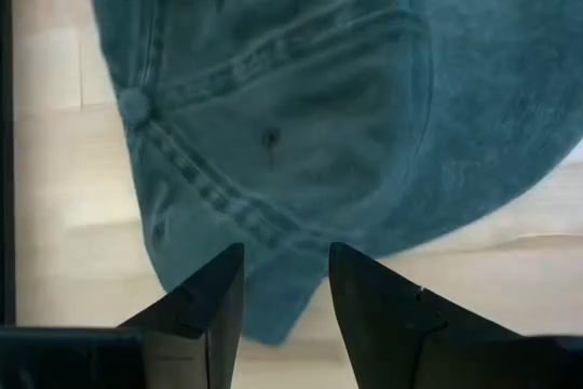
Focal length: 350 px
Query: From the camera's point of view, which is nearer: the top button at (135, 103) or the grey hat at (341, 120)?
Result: the grey hat
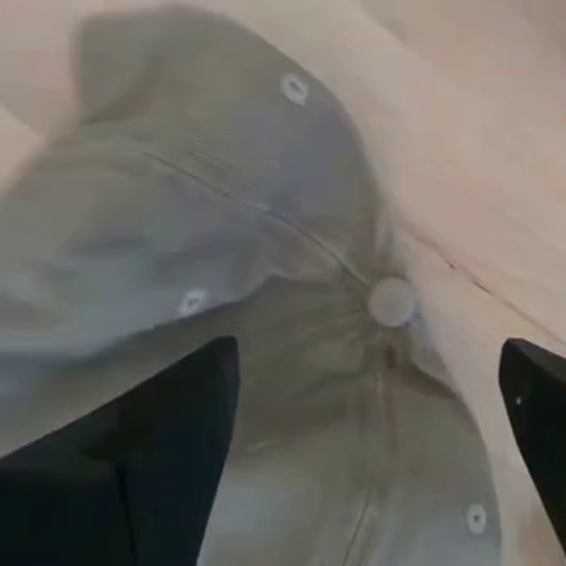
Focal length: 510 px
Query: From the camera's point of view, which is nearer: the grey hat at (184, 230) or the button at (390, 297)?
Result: the grey hat
